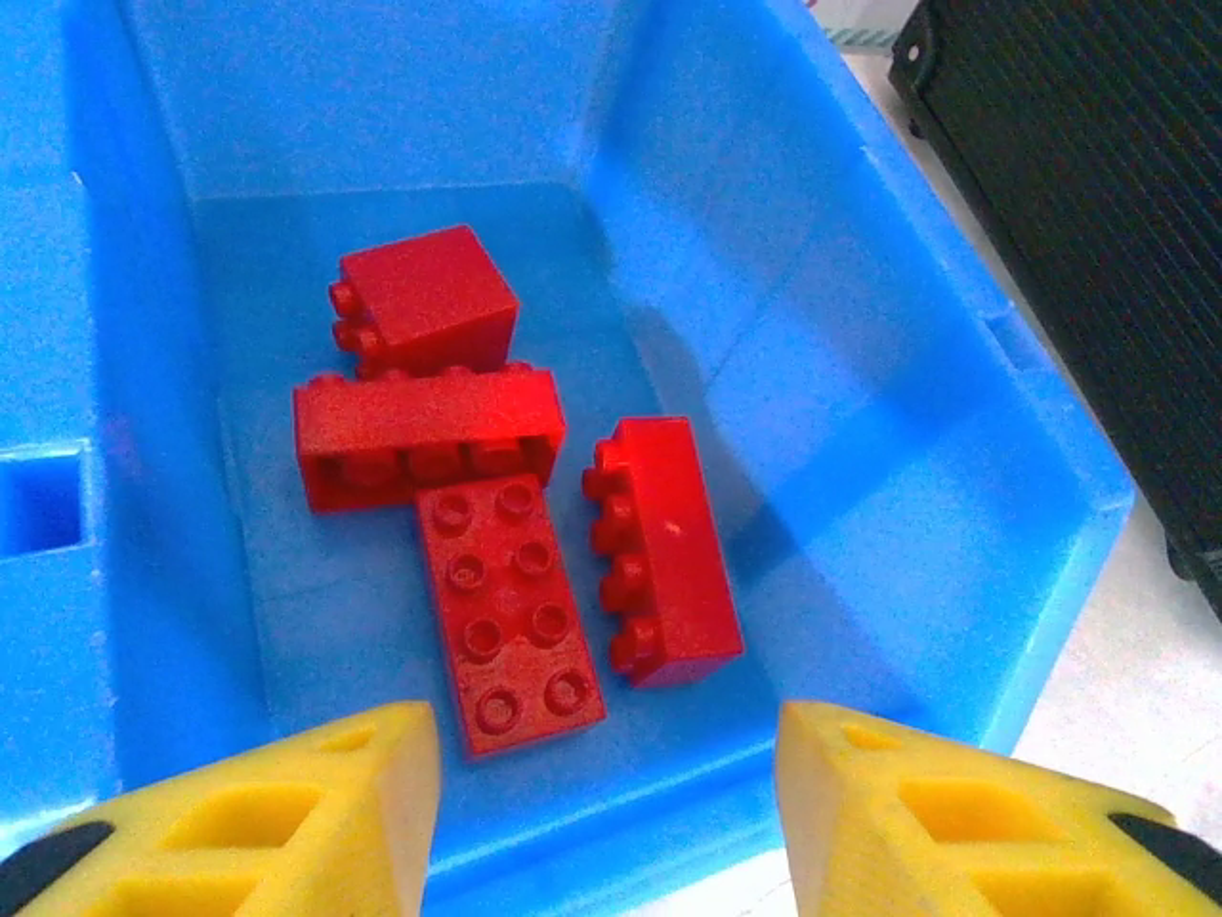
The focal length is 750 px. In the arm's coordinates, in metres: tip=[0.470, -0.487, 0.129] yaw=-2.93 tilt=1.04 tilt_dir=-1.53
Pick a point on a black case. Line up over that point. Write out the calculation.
Black case: at (1091, 191)
Going straight down, the gripper lands at: (491, 828)
Gap right in the image ~ 0.194 m
Gap up in the image ~ 0.204 m
Image right, in the arm's axes = (cos(yaw), sin(yaw)) = (cos(-2.93), sin(-2.93)) = (-0.978, -0.210)
Image up, in the arm's axes = (-sin(yaw), cos(yaw)) = (0.210, -0.978)
Move = gap right * image right + gap up * image up = 0.194 * (-0.978, -0.210) + 0.204 * (0.210, -0.978) = (-0.147, -0.240) m
Goal = tip + move = (0.470, -0.487) + (-0.147, -0.240) = (0.323, -0.727) m
Distance to move = sqrt((-0.147)**2 + (-0.240)**2) = 0.281 m
Lined up already (within 0.02 m)? 0.281 >= 0.02, so no
